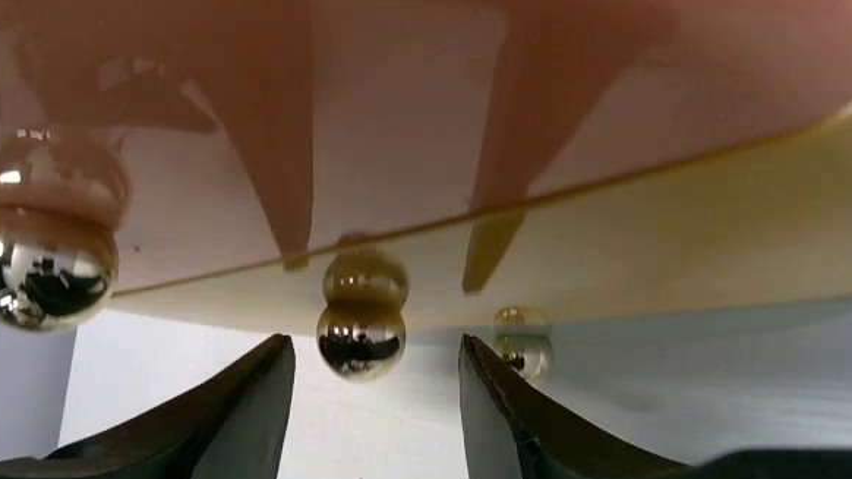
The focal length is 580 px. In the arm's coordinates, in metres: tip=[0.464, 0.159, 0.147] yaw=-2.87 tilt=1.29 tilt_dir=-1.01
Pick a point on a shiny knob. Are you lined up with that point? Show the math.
Shiny knob: at (40, 270)
Spot straight below the gripper: (375, 350)
Offset right in the image ~ 0.007 m, after correcting for the viewing angle (in raw pixels, the point is left of the landing spot)
Offset up in the image ~ 0.002 m
Image right, in the arm's axes = (cos(yaw), sin(yaw)) = (cos(-2.87), sin(-2.87)) = (-0.963, -0.268)
Image up, in the arm's axes = (-sin(yaw), cos(yaw)) = (0.268, -0.963)
Move = offset right * image right + offset up * image up = 0.007 * (-0.963, -0.268) + 0.002 * (0.268, -0.963) = (-0.006, -0.004) m
New position = tip + move = (0.464, 0.159) + (-0.006, -0.004) = (0.458, 0.155) m
Distance to move = sqrt((-0.006)**2 + (-0.004)**2) = 0.007 m
Lined up (within 0.02 m)? 0.007 < 0.02, so yes
